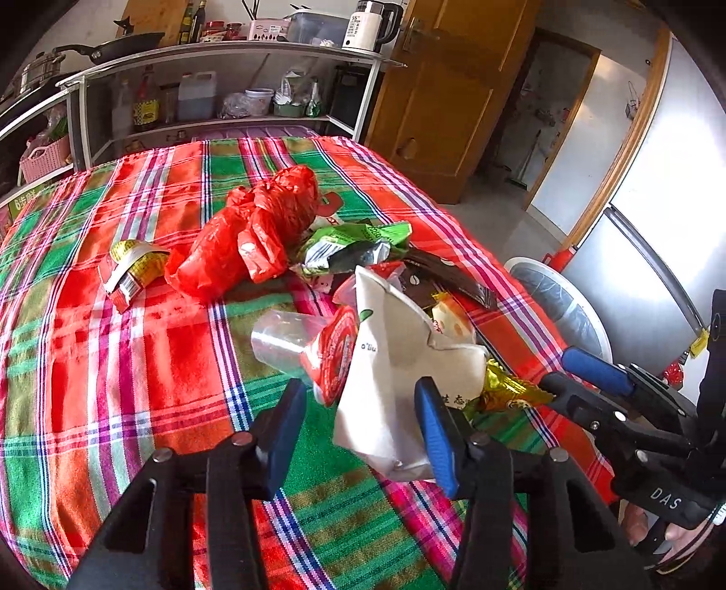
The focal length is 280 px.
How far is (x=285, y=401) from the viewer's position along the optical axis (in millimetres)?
96

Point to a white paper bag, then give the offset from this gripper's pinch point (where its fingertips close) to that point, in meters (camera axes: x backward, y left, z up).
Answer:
(399, 362), offset (0.020, -0.017, 0.015)

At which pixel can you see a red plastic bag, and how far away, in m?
(244, 237), 0.132 m

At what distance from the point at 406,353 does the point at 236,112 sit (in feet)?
3.891

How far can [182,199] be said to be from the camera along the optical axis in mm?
208

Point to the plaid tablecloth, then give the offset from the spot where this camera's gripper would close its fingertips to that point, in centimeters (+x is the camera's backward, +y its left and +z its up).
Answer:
(135, 362), offset (2.1, 11.6, 0.9)

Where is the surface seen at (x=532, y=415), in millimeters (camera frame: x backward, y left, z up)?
(-150, -114, -68)

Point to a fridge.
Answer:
(659, 227)

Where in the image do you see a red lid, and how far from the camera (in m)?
[334, 356], 0.105 m

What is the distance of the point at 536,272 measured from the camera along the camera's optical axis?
402mm

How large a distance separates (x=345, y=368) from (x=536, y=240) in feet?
7.186

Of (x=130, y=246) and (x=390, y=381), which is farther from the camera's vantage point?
(x=130, y=246)

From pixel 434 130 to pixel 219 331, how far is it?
1.401 m

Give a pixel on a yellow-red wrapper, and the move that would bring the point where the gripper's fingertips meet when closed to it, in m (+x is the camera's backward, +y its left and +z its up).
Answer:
(132, 267), offset (0.004, 0.137, 0.062)

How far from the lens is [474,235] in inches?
56.35

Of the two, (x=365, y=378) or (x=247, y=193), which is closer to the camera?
(x=365, y=378)

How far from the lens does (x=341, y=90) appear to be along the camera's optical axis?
0.957 m

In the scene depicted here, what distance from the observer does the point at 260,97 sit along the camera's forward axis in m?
0.821

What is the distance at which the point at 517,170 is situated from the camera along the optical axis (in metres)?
2.841

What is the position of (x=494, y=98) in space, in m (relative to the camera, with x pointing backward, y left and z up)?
(-1.046, -0.735, 1.155)

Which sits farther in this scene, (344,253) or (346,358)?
(344,253)

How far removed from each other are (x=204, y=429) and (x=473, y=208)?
1.958m

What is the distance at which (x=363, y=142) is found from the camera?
3.541 feet
